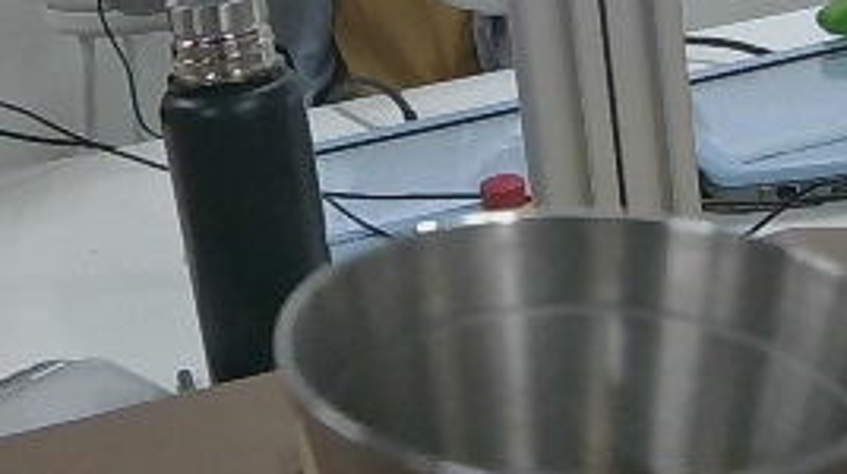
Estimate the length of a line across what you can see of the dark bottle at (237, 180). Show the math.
Physical size: about 6.6 cm
Opposite edges: (176, 191), (313, 168)
Size in pixels = sqrt((313 - 176)^2 + (191 - 168)^2) = 139 px
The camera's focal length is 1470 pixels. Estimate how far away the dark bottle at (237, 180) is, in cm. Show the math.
Depth = focal length * physical size / size in pixels = 1470 * 6.6 / 139 = 69.8 cm
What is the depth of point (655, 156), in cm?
56.4
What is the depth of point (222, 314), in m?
0.714
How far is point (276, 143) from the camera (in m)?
0.699
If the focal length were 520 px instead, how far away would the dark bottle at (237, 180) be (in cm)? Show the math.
Depth = focal length * physical size / size in pixels = 520 * 6.6 / 139 = 24.7 cm
